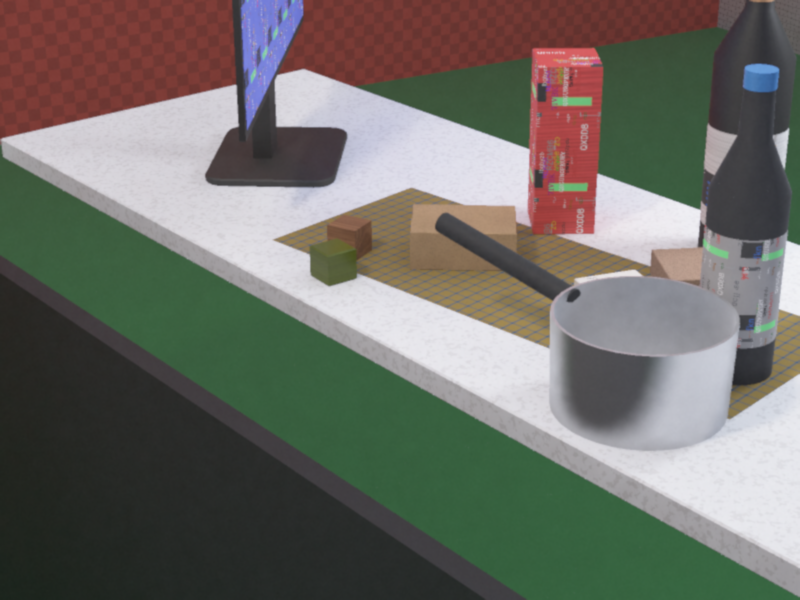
When you look at this picture and think about how far things are from the camera, which would you say is nearer, the bottle @ (750, 228) or the block @ (352, 233)? bottle
Taking depth into account, what's the distance between the point at (555, 407) and the monitor @ (255, 81) (meters)? Just the number. 0.63
Which is further off, the point at (555, 407) or the monitor @ (255, 81)? monitor @ (255, 81)
What distance separates the point at (169, 53) from the camera (meters)? Just the number. 4.39
The point at (137, 545) from the block @ (352, 233), distance (meters)? Just the number. 0.49
